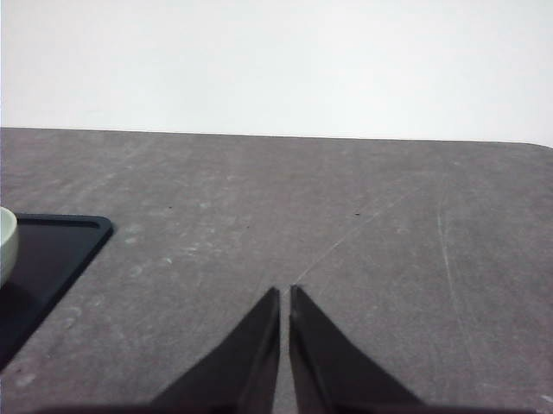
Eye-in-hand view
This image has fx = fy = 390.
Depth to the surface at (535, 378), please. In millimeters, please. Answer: Roughly 266 millimeters from the viewpoint.
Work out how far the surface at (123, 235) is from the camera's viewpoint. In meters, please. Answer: It's 0.42 meters away.
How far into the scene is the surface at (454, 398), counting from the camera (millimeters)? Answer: About 252 millimeters.
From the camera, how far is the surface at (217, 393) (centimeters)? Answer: 7 centimeters, roughly.
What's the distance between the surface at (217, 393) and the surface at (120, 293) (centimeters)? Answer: That's roughly 30 centimeters.
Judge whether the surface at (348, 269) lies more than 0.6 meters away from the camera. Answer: No
